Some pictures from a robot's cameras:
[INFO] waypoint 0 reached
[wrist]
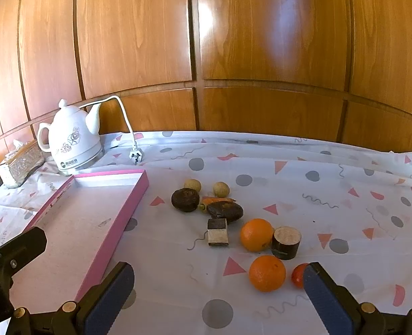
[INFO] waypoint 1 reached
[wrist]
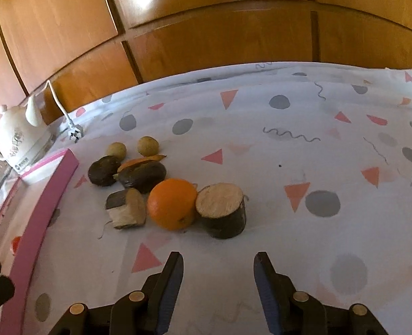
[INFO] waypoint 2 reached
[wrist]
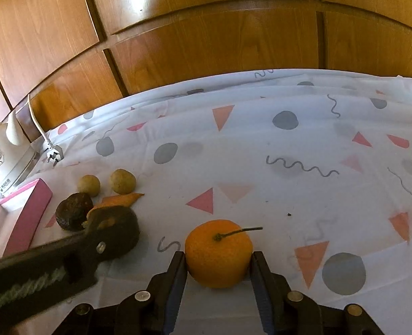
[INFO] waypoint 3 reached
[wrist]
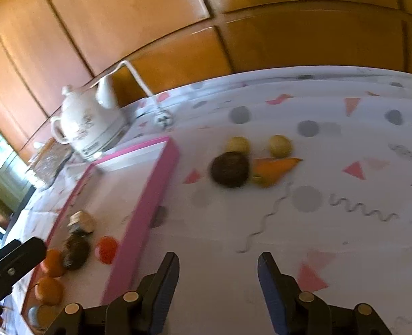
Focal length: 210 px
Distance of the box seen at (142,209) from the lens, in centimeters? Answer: 19.9 centimeters
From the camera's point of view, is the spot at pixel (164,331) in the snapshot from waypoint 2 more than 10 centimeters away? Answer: no
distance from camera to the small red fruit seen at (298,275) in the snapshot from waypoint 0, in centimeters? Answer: 17.8 centimeters
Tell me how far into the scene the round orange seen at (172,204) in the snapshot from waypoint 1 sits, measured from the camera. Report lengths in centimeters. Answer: 14.6 centimeters
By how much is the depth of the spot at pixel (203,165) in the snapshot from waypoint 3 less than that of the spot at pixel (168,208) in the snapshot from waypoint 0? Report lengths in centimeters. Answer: 6.0 centimeters
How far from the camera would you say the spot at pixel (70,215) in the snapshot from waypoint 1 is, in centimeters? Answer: 20.3 centimeters
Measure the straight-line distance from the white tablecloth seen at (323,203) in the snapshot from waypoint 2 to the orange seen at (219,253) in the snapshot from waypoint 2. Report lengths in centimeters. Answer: 9.3 centimeters
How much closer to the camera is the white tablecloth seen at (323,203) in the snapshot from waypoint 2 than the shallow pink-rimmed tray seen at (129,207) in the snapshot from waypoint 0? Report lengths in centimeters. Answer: 15.5 centimeters
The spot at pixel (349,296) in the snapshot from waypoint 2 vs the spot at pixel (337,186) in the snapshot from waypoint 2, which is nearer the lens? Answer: the spot at pixel (349,296) in the snapshot from waypoint 2
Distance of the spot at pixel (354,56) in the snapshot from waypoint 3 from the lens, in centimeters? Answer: 28.8 centimeters
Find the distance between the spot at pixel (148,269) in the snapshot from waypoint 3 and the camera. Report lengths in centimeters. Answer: 17.0 centimeters
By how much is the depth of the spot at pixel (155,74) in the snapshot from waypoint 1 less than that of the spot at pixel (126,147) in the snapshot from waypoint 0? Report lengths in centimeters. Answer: 13.4 centimeters
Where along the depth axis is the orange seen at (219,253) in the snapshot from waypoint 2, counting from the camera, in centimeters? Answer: 9.8 centimeters
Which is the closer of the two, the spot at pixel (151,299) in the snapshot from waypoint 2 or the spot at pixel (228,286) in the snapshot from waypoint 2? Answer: the spot at pixel (151,299) in the snapshot from waypoint 2
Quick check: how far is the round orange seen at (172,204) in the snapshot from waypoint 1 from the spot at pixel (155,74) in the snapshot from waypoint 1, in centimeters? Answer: 37.8 centimeters
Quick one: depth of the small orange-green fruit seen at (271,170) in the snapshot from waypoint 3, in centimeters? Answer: 19.3 centimeters
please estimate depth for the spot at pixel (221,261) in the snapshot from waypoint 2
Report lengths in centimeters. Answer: 9.6 centimeters
